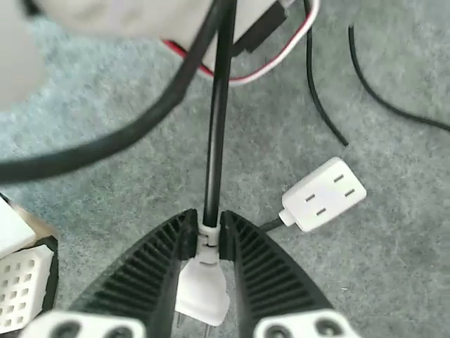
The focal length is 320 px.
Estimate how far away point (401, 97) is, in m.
0.23
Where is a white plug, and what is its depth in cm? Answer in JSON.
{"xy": [332, 189], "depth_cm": 21.1}
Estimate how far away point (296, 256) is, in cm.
23.6
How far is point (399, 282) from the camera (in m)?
0.24
